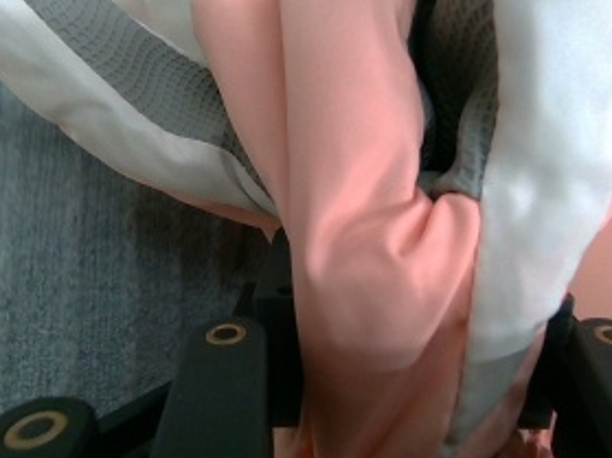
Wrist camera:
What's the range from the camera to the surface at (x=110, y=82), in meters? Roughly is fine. The surface at (x=110, y=82) is at a depth of 0.09 m.
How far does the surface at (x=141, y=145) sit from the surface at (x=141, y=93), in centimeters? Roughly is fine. In the real scene, the surface at (x=141, y=93) and the surface at (x=141, y=145) are separated by 1 cm, point to point.
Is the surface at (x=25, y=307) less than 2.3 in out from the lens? no
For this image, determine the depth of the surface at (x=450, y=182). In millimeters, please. The surface at (x=450, y=182) has a depth from the camera of 68 mm.
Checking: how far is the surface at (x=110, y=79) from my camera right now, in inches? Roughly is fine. From the viewpoint of this photo, the surface at (x=110, y=79) is 4 in away.
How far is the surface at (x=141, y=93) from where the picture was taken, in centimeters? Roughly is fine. From where the picture was taken, the surface at (x=141, y=93) is about 9 cm away.
